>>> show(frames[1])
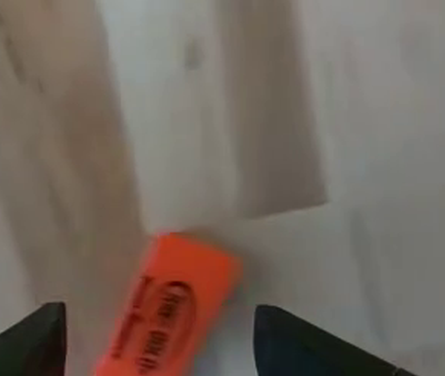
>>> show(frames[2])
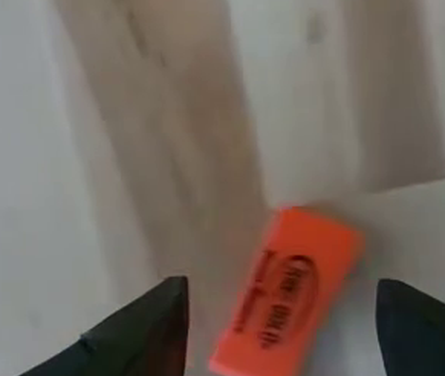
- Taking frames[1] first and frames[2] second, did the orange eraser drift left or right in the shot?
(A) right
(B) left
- A
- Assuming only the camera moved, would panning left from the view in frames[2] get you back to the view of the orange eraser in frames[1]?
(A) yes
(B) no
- B
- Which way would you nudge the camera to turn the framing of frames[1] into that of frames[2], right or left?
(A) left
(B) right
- A
